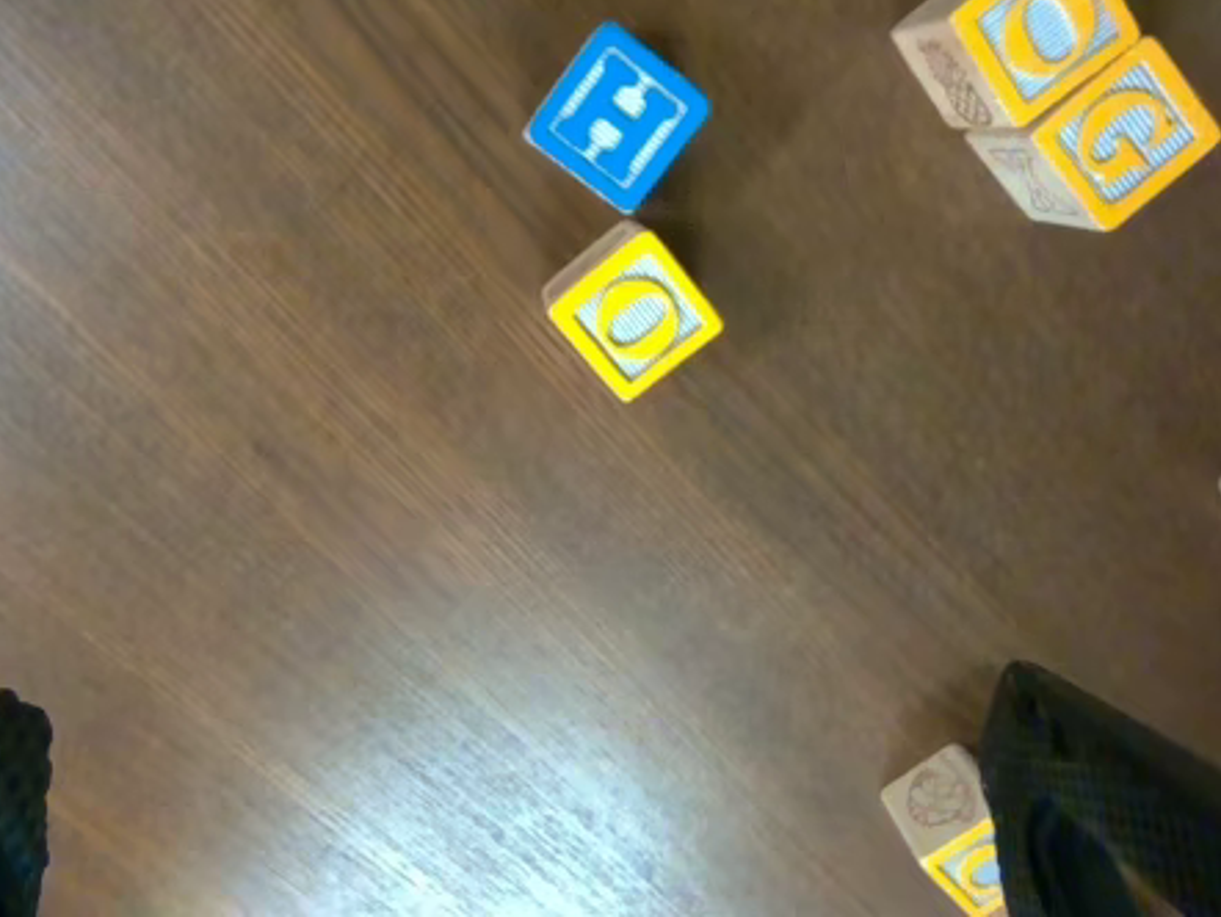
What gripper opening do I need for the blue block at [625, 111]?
Best guess: 2.9cm.
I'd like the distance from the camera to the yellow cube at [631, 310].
About 20.9cm from the camera.
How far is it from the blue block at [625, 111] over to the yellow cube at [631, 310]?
That's roughly 4.4cm.
